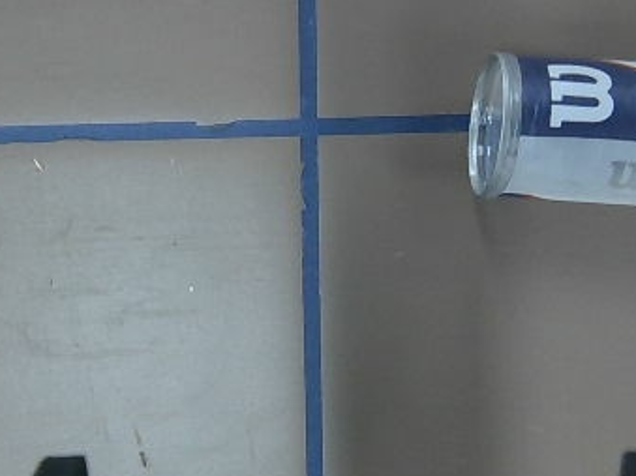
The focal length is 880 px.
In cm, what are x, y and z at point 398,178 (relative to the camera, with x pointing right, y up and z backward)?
(4.5, 3.3, -49.4)

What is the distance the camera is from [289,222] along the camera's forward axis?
49.5 centimetres

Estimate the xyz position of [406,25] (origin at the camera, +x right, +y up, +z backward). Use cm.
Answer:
(4.8, 11.6, -48.4)

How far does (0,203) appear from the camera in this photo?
48.9cm

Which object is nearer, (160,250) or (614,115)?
(614,115)

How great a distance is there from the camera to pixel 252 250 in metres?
0.50

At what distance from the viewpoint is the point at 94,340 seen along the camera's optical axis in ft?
1.64

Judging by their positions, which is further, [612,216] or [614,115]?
[612,216]

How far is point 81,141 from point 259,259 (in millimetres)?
119

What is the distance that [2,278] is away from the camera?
49.3 cm

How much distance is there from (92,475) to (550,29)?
0.36 meters

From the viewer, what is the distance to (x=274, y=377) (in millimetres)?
504

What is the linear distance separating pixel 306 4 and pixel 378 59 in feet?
0.16

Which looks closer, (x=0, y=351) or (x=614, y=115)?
(x=614, y=115)

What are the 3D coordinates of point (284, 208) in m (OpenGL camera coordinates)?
(-0.019, 0.016, -0.494)

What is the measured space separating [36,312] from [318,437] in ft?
0.58

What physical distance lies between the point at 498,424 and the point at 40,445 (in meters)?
0.27

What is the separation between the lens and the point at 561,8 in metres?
0.49

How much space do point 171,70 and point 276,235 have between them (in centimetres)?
10.8

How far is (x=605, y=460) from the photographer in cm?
51.6

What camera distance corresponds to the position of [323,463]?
0.51m
